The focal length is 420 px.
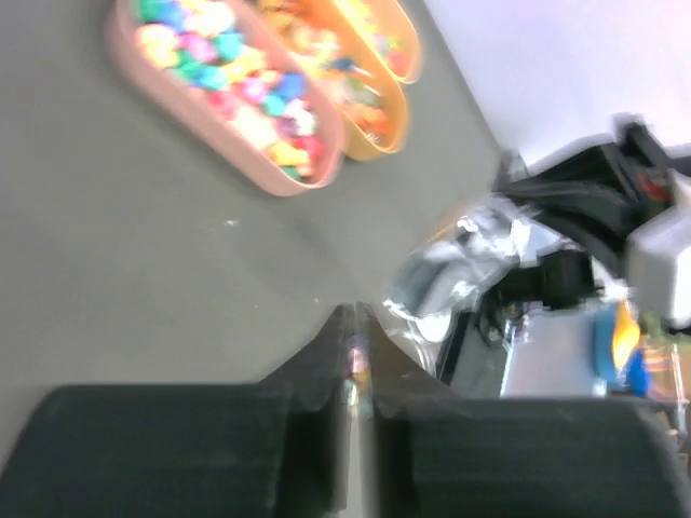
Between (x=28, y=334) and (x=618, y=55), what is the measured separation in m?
0.79

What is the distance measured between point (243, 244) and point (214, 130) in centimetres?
9.1

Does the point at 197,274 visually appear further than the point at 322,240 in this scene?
No

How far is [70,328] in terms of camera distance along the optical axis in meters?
0.25

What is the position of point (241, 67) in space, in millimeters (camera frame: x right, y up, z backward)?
(-88, 155, -337)

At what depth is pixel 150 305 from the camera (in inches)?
11.08

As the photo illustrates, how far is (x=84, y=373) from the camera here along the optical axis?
0.814 feet

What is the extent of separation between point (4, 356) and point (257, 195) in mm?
203

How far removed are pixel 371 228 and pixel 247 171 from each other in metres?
0.17

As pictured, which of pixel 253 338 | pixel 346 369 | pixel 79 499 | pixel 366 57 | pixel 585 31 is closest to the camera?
pixel 79 499

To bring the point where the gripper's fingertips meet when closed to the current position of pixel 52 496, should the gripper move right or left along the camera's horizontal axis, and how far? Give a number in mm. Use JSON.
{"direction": "left", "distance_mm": 22}

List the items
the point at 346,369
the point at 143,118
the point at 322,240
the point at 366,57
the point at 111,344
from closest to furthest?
the point at 346,369 → the point at 111,344 → the point at 143,118 → the point at 322,240 → the point at 366,57

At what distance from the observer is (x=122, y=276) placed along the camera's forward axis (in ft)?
0.89

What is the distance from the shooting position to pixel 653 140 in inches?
10.60

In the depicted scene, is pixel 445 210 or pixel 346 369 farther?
pixel 445 210

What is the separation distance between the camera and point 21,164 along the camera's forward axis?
0.24 m

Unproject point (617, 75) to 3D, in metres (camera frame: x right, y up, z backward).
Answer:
(0.416, 0.289, -0.652)

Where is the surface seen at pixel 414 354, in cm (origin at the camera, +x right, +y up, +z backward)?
(7.3, -10.9, -48.6)

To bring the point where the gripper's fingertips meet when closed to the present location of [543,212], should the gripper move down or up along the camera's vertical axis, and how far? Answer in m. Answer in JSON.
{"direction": "up", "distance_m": 0.054}

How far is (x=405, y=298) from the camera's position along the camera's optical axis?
0.874ft

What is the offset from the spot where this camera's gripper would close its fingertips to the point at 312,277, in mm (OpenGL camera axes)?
(-36, 2, -241)

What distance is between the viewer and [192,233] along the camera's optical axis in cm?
31.1

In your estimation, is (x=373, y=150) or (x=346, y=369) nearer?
(x=346, y=369)

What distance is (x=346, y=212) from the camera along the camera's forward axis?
0.44 metres

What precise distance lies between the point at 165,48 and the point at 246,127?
0.08m

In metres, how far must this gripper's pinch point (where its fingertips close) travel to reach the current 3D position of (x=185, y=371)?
0.19

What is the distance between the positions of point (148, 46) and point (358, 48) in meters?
0.23
